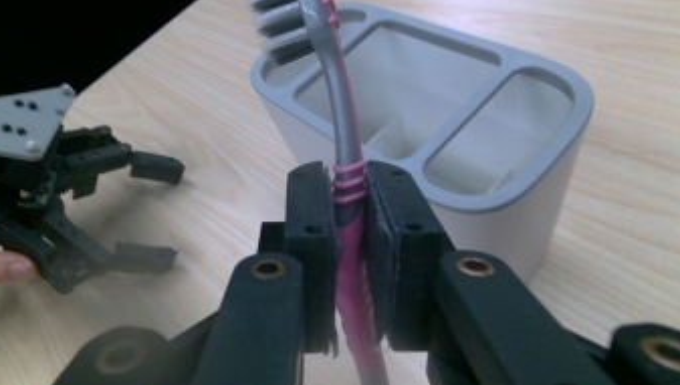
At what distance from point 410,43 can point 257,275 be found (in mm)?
183

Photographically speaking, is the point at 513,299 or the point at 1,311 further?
the point at 1,311

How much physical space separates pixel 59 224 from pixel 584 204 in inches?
12.39

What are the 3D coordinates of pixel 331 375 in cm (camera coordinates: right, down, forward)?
(-0.5, 9.8, 23.9)

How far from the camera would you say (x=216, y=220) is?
32.0cm

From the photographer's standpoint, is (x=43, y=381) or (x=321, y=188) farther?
(x=43, y=381)

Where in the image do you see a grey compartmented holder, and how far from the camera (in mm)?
[525,224], 172 mm

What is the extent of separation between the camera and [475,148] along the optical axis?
0.25 m

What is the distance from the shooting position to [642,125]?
10.99 inches

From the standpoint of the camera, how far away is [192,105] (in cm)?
40.8

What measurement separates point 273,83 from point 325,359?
5.97 inches

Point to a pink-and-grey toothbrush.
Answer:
(333, 103)

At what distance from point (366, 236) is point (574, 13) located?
0.34 m

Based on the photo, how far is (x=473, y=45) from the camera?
0.19 m

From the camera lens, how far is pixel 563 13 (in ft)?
1.16

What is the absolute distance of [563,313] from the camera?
0.755 feet

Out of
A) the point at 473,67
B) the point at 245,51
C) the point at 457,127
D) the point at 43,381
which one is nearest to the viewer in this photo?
the point at 457,127

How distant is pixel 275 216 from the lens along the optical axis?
1.013 feet

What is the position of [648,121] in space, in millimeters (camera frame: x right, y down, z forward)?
(188, -44, 280)
